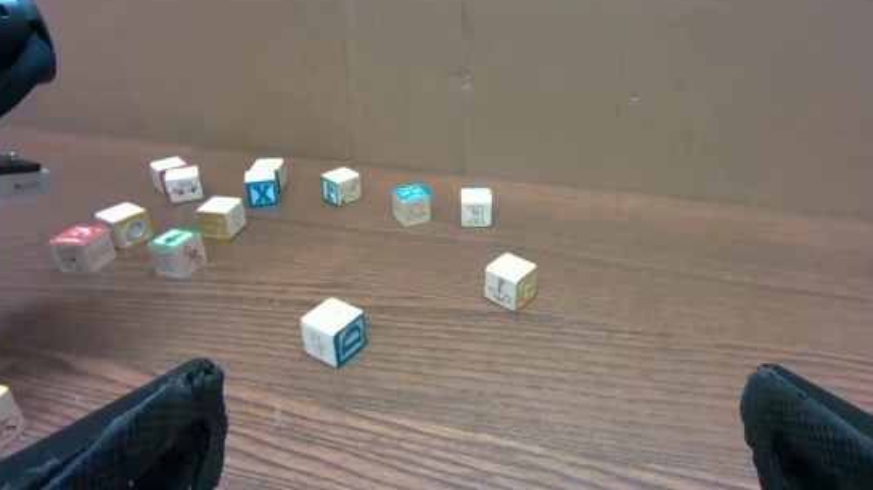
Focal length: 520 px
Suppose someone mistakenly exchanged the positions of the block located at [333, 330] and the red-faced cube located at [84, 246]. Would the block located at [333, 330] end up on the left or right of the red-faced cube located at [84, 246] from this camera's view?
left
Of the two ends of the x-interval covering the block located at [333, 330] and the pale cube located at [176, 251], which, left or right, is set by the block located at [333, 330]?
right
